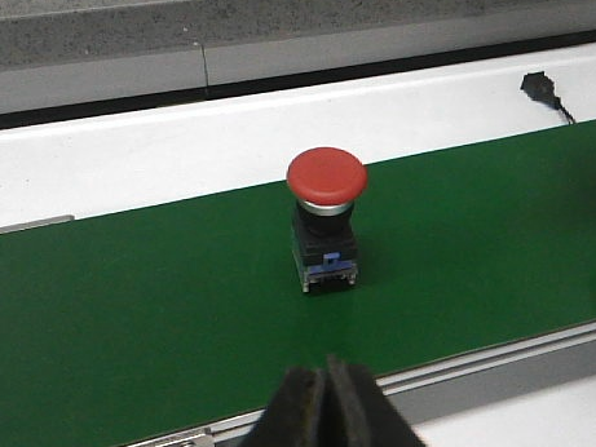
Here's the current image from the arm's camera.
The red button near [325, 176] is roughly four centimetres across.
Of the red button near [325, 176] and the green conveyor belt near [89, 336], the one in front from the camera's view is the red button.
